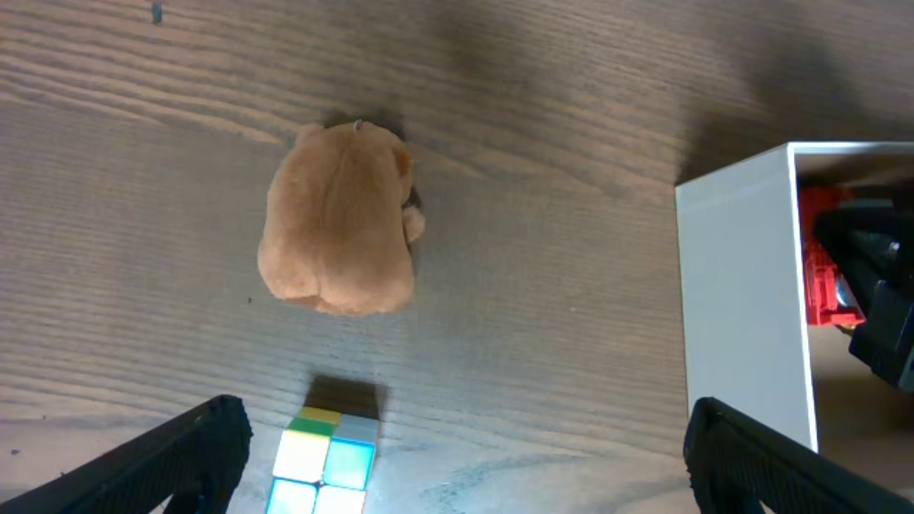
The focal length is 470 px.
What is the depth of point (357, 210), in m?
0.230
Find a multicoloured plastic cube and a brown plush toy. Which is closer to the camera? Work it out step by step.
Multicoloured plastic cube: at (324, 456), depth ≈ 25.2 cm
Brown plush toy: at (334, 263), depth ≈ 22.8 cm
Compare the depths: 22.8 < 25.2
Answer: brown plush toy
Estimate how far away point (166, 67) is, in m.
0.300
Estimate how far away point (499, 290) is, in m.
0.318
